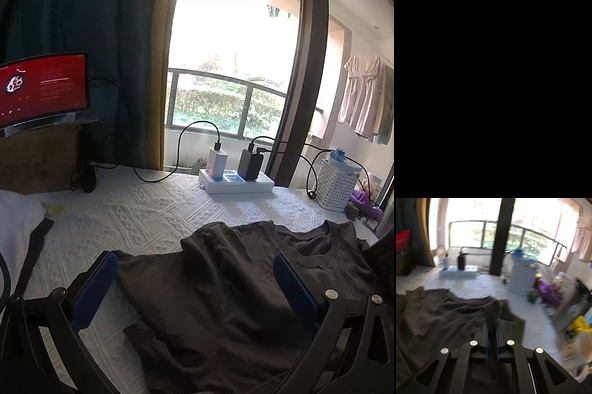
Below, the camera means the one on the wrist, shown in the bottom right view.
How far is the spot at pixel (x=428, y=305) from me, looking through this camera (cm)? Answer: 24.3 cm
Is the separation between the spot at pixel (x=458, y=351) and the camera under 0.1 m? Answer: Yes
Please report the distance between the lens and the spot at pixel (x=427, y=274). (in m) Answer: 0.385 m
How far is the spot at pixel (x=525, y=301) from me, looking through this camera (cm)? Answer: 33.2 cm
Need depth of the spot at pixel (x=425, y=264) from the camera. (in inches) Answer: 17.2 in
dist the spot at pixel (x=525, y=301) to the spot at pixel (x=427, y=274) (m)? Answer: 0.479 m
